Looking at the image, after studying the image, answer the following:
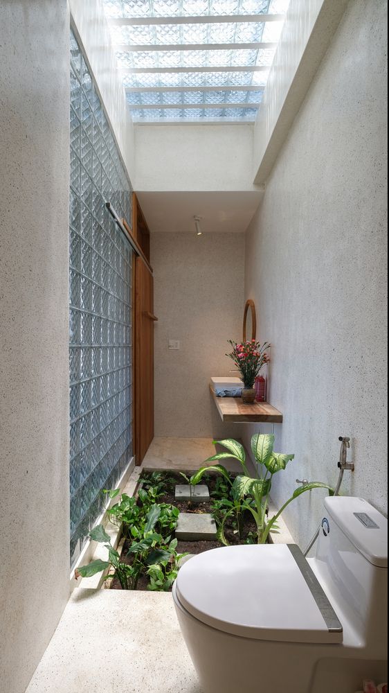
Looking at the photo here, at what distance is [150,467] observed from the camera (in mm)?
3049

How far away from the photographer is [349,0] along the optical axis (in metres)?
1.32

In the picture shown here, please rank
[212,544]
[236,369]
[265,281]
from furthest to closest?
[236,369], [265,281], [212,544]

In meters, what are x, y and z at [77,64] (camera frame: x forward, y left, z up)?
(1.61, 0.48, 1.16)

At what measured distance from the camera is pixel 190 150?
3.01 meters

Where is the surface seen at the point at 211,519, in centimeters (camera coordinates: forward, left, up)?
(228, -10, -101)

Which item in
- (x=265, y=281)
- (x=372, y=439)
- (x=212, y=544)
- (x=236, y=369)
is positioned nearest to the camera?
(x=372, y=439)

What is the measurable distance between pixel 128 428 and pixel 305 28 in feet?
7.94

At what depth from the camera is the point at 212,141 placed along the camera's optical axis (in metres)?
3.01

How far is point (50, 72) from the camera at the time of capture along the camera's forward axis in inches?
49.3

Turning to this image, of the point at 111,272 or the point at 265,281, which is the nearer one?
the point at 111,272

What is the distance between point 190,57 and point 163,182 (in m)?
0.91

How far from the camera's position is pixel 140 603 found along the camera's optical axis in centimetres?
153

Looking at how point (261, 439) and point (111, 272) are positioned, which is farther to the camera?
point (111, 272)

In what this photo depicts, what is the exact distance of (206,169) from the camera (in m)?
3.03

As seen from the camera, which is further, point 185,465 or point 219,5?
point 185,465

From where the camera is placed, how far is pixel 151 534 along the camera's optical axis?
1.87 meters

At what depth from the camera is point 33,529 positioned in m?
1.14

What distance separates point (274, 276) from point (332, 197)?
1.07m

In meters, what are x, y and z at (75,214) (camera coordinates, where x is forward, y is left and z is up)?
(1.58, 0.48, 0.53)

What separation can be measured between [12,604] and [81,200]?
144 cm

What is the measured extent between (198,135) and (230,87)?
53cm

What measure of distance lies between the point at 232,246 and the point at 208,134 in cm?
124
